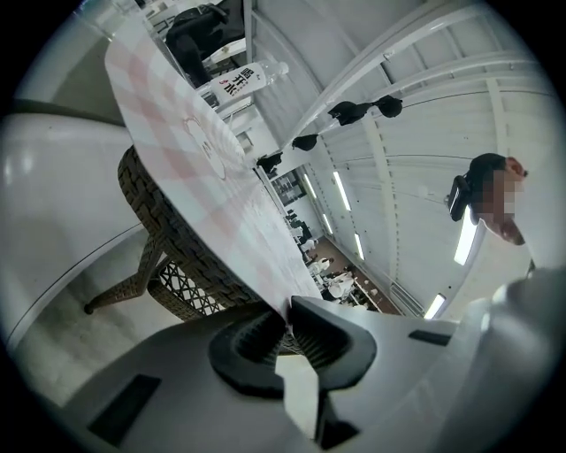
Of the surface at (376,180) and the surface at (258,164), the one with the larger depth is the surface at (376,180).
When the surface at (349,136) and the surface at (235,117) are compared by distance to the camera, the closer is the surface at (235,117).
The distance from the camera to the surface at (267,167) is 1.2 m.
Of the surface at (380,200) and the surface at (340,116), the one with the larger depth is the surface at (380,200).
